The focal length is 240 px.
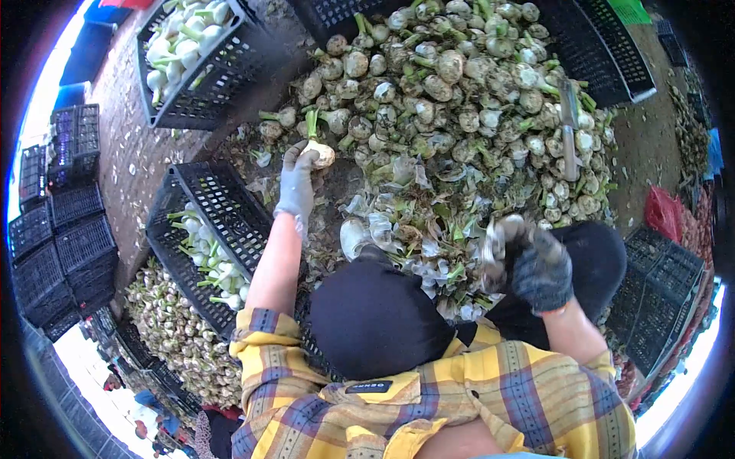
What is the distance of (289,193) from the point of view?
34.6 cm

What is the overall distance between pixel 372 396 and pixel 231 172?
693 mm

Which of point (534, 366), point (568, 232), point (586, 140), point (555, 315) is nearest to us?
point (534, 366)

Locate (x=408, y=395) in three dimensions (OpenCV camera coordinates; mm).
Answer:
(37, 162, 183)

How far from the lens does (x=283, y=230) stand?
334mm

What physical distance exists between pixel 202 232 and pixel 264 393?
570 mm

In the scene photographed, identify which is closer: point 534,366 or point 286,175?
point 534,366

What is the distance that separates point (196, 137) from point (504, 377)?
2.859ft

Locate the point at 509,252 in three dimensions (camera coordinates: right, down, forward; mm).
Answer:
(174, 32, 255)

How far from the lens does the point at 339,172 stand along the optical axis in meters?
0.610

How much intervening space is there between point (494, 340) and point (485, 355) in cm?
9.7

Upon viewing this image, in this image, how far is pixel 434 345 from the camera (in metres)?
0.269

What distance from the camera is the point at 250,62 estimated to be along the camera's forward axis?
379 millimetres

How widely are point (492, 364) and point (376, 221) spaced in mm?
400

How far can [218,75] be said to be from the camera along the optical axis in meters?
0.341

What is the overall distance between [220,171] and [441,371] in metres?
0.729

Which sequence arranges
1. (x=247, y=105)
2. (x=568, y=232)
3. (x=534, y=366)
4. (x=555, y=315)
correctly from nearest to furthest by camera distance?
(x=534, y=366) → (x=555, y=315) → (x=568, y=232) → (x=247, y=105)

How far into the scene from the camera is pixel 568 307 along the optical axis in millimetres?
207

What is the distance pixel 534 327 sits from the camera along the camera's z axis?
12.00 inches

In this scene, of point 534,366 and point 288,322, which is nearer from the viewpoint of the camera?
point 534,366

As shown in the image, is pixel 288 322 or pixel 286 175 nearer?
pixel 288 322

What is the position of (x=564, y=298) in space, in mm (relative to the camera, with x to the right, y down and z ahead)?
(240, 88, 206)

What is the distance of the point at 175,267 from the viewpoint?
538 mm
